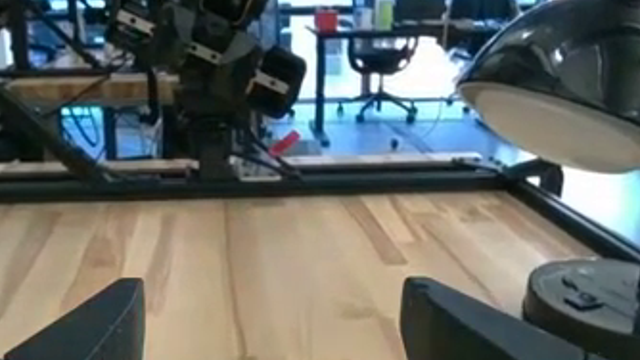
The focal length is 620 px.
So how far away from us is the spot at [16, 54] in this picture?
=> 2.01 m.
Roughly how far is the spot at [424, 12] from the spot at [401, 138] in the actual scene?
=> 0.86 m.
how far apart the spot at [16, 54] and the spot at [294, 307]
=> 1.89 m.
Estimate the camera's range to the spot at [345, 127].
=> 4.76 m.
